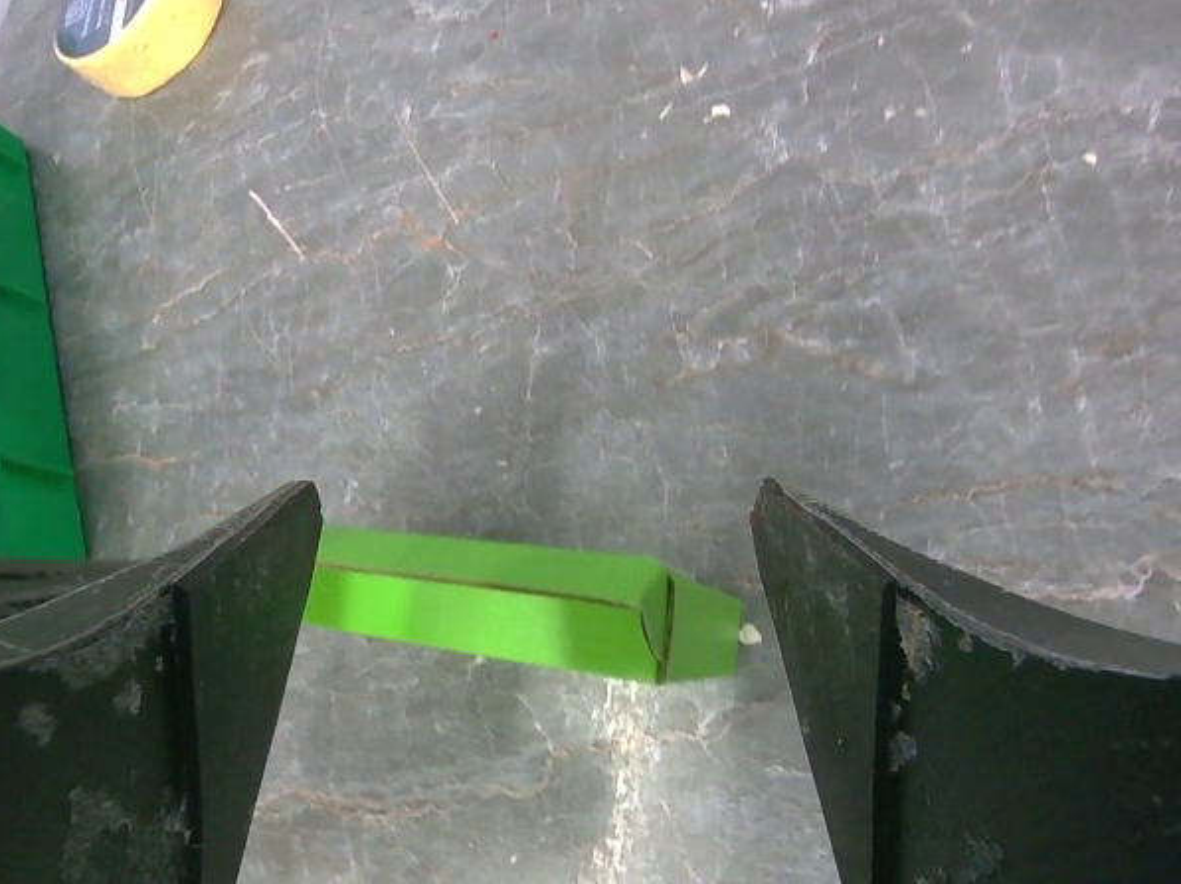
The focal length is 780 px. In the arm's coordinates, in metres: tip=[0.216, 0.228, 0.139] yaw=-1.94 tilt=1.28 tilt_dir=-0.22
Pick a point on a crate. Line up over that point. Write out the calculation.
Crate: at (22, 513)
Where the gripper would land: (624, 550)
Error right in the image ≈ -0.306 m
Error up in the image ≈ 0.048 m
Image right, in the arm's axes = (cos(yaw), sin(yaw)) = (cos(-1.94), sin(-1.94)) = (-0.361, -0.933)
Image up, in the arm's axes = (-sin(yaw), cos(yaw)) = (0.933, -0.361)
Move = error right × image right + error up × image up = -0.306 × (-0.361, -0.933) + 0.048 × (0.933, -0.361) = (0.155, 0.268) m
Goal = tip + move = (0.216, 0.228) + (0.155, 0.268) = (0.371, 0.496) m
Length of the move = √(0.155² + 0.268²) = 0.310 m
Lined up before the move (within 0.02 m)? 0.310 ≥ 0.02, so no
